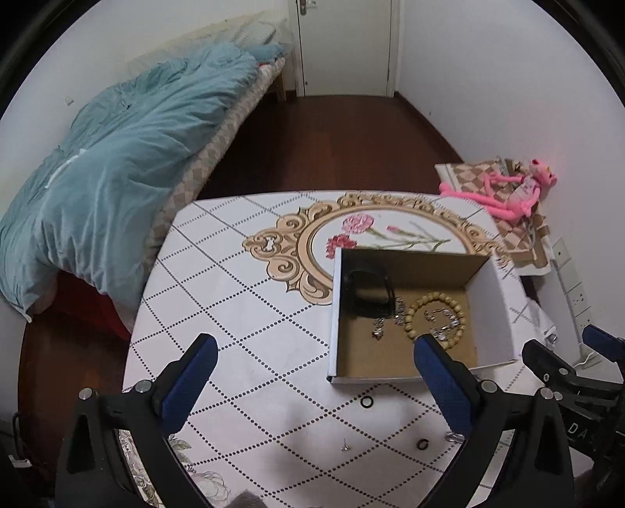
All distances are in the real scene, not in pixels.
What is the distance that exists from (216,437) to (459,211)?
47.2 centimetres

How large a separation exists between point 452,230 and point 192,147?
537 millimetres

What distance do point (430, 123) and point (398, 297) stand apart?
5.480 feet

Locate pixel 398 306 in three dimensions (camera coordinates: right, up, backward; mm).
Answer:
(97, -47, -262)

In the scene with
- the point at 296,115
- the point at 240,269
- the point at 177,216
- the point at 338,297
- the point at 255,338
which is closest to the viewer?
the point at 338,297

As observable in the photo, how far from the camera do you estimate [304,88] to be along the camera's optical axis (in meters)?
1.788

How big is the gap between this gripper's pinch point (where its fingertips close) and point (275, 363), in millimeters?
133

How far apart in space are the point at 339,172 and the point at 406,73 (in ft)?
4.568

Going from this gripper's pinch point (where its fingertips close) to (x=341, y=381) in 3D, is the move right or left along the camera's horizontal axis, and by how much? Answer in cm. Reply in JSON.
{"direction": "right", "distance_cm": 2.4}

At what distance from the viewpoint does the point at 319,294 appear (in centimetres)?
28.0

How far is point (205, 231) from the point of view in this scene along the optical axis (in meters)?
0.345

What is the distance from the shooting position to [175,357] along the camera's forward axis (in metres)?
0.239

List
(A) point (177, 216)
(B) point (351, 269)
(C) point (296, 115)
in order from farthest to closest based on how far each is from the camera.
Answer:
(C) point (296, 115)
(A) point (177, 216)
(B) point (351, 269)

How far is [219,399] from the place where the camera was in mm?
215

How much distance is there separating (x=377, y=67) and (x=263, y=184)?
5.541 ft

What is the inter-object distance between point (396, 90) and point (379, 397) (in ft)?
8.161

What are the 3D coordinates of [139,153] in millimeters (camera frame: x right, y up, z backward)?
(-298, 191, -295)

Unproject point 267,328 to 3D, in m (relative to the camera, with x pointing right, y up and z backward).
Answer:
(-0.053, -0.070, -0.260)

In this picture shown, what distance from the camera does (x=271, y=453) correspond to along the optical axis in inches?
7.19

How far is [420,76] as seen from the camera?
1.249m

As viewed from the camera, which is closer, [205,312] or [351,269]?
[351,269]

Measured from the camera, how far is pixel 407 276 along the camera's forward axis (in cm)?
25.5

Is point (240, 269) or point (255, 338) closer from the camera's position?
point (255, 338)

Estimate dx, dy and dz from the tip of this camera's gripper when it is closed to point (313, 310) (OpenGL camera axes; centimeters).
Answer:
(0.0, -1.6, -13.9)

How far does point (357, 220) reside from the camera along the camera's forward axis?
1.114ft

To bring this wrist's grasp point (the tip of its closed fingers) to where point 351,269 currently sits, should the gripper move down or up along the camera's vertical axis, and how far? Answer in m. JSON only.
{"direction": "up", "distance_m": 0.031}

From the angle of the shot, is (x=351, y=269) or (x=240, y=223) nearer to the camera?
(x=351, y=269)
